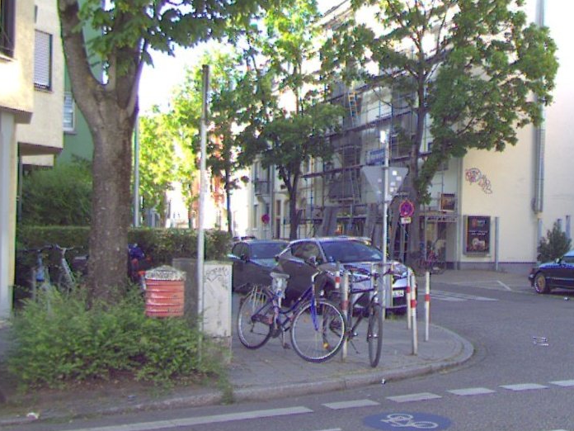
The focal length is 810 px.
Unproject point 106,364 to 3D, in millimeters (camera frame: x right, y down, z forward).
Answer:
(-1687, 1354, 7745)

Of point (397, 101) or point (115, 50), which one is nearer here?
point (115, 50)

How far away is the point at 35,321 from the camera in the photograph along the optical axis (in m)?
7.52

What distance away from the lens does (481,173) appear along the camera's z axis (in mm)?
35255

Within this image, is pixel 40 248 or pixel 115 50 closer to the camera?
pixel 115 50

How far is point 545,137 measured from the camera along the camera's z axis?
119 feet

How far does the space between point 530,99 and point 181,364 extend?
2729 centimetres

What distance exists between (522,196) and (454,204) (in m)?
3.38

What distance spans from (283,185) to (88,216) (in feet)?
156

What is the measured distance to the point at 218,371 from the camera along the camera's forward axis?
27.0ft

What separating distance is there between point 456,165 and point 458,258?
3.93 meters

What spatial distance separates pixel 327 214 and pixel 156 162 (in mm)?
35648

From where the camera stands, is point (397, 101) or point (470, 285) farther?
point (397, 101)

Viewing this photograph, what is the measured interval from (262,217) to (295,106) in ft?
33.2

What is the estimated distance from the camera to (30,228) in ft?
47.3

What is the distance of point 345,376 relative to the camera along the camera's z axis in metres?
8.32

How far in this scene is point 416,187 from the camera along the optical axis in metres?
33.1

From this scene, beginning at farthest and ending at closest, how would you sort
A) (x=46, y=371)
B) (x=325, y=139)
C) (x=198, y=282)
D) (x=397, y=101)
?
(x=325, y=139), (x=397, y=101), (x=198, y=282), (x=46, y=371)

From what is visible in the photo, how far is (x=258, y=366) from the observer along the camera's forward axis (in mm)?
8465

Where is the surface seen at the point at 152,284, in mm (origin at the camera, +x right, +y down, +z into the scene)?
(-1289, 649, 7950)

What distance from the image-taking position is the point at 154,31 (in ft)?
25.2

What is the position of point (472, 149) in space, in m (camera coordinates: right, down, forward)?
(8.16, -2.75, 35.13)

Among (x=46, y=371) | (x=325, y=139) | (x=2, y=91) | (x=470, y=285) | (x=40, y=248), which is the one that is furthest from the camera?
(x=325, y=139)
